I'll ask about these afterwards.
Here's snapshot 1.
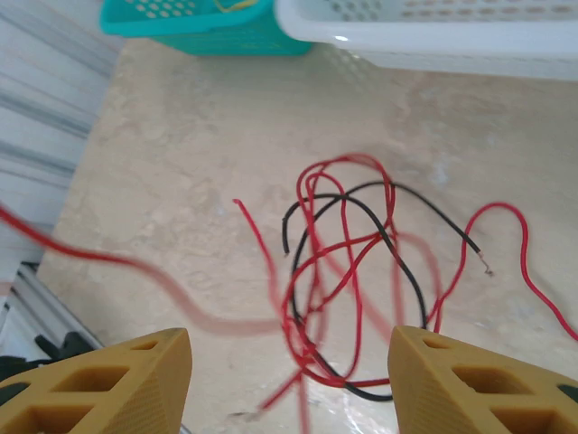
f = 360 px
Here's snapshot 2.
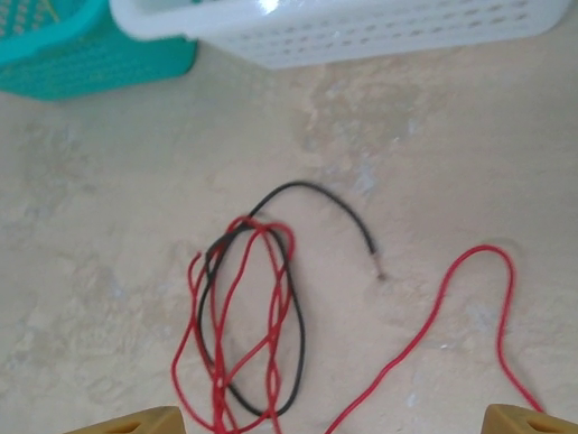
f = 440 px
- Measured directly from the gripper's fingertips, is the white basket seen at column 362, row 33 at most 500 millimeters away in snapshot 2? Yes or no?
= Yes.
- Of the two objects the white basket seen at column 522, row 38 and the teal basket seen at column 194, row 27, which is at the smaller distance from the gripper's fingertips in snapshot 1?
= white basket
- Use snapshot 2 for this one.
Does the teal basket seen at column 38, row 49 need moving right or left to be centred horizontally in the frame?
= right
